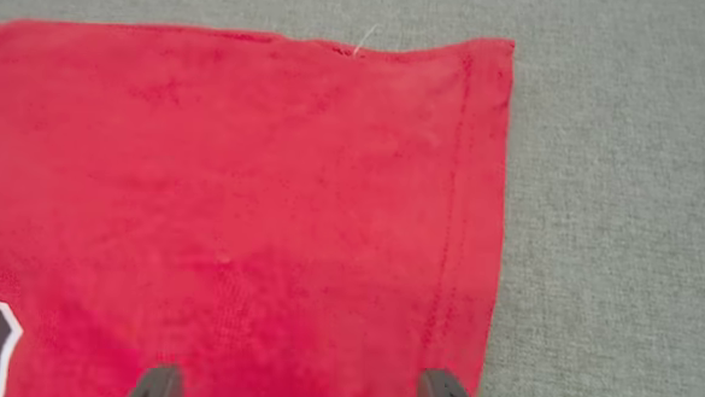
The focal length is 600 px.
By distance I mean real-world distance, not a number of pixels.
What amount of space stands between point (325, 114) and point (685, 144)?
140 mm

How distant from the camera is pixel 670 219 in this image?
223 mm

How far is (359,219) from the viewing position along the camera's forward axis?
208 mm

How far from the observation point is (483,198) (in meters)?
0.22

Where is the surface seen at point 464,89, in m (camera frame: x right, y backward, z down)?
(0.044, -0.248, -0.042)

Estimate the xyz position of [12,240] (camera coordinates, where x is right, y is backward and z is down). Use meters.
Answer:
(-0.115, -0.189, 0.014)

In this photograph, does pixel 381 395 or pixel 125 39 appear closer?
pixel 381 395

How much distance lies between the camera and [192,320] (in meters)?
0.18

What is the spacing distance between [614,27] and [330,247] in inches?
7.05

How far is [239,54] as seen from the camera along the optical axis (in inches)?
9.83

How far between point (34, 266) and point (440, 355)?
0.14m

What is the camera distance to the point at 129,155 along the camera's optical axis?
216mm

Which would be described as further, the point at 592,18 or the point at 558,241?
the point at 592,18

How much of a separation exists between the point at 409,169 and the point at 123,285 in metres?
0.11

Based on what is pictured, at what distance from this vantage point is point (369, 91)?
0.798ft

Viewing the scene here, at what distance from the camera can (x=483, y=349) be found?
182 millimetres

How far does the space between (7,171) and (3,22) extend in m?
0.10

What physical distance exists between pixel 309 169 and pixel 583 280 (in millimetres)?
101

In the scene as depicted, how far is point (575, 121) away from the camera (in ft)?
0.82

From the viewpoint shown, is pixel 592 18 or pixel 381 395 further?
pixel 592 18

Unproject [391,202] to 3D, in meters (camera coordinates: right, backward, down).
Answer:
(0.013, -0.214, 0.002)
